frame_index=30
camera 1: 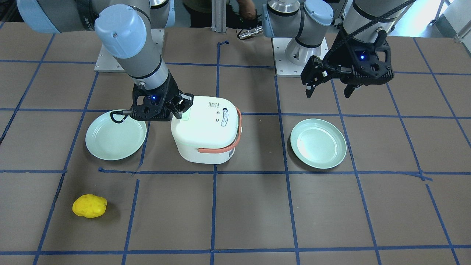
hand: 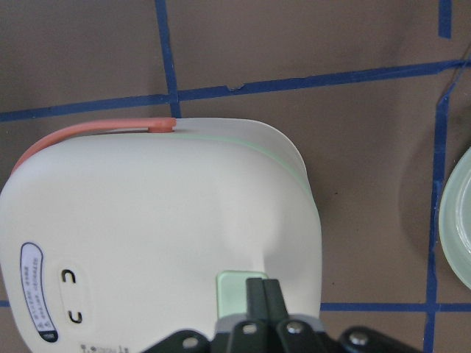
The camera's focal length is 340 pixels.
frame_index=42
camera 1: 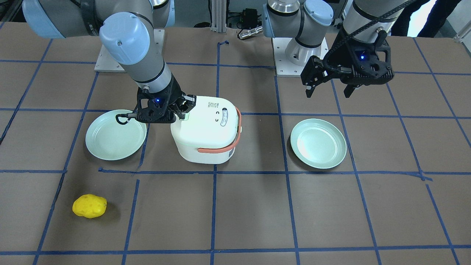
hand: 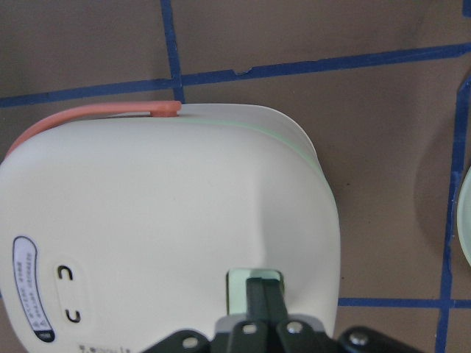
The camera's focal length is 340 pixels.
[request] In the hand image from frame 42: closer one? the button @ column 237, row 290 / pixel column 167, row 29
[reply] The button @ column 237, row 290 is nearer the lens.
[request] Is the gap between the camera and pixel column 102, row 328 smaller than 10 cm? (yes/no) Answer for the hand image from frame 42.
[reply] No
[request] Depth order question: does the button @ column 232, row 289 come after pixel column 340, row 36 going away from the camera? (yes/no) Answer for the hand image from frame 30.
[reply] No
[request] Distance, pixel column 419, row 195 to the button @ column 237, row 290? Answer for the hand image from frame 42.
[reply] They're about 22.6 cm apart.
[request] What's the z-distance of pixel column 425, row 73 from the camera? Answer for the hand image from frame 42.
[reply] About 27.9 cm from the camera.
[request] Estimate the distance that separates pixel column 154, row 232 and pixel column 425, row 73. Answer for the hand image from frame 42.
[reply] Somewhere around 25.2 cm.
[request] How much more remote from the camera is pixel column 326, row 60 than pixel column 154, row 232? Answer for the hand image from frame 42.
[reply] 12.8 cm.
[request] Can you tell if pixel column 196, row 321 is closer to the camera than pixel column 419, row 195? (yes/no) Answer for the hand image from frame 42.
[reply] Yes
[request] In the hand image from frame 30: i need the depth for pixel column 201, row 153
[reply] 16.5 cm.
